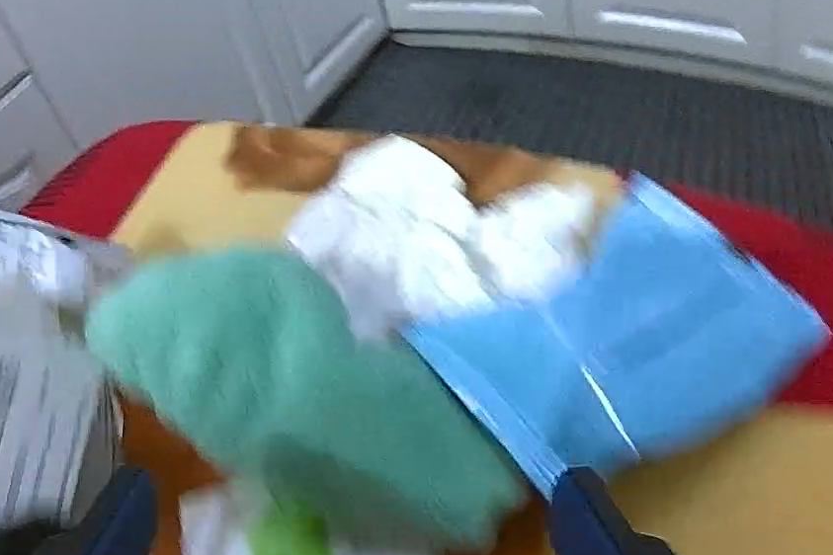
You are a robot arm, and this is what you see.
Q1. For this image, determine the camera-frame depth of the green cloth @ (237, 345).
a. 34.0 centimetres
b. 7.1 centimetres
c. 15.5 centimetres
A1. c

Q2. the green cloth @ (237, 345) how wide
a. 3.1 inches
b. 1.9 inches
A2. b

